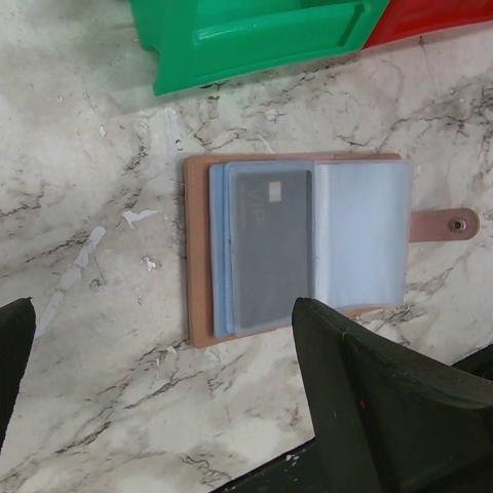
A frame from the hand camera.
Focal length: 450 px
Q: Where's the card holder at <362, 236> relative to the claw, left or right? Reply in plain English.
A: For the card holder at <362, 236>, it's right.
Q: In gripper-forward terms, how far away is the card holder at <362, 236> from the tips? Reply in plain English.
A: The card holder at <362, 236>: 0.100 metres.
